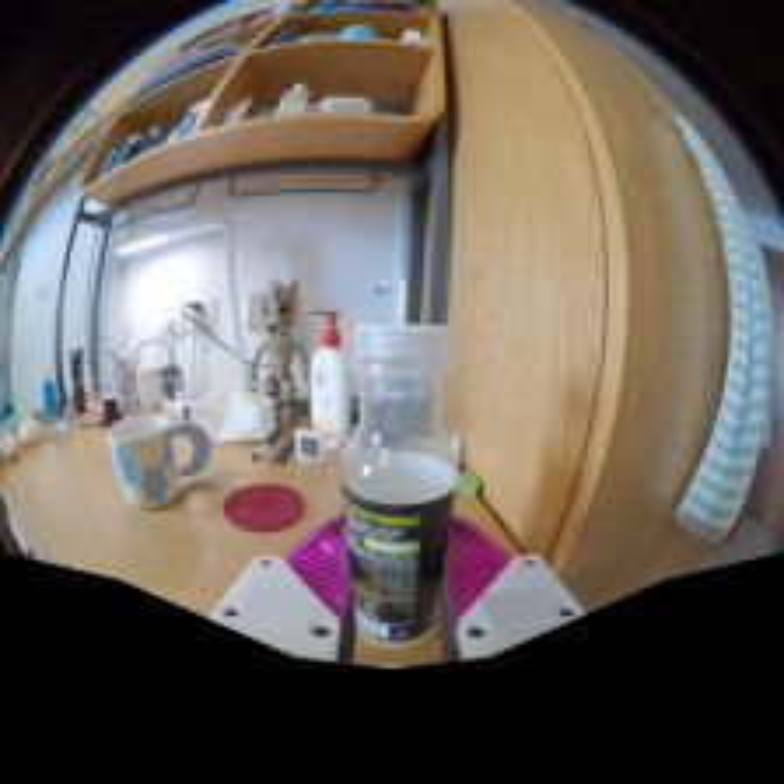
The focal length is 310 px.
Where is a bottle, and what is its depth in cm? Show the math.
Position in the image: (397, 467)
Endpoints: (344, 486), (453, 486)
Apparent size = 453 - 344 = 109 px
True size ≈ 3.6 cm
Distance = focal length × true size / apparent size = 310 × 3.6 / 109 = 10.2 cm
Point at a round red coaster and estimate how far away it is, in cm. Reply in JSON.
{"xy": [253, 509], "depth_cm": 27.5}
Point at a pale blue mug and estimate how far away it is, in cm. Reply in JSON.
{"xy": [141, 453], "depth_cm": 21.3}
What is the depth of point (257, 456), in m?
0.387
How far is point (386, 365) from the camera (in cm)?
9.4
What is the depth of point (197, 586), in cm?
15.7
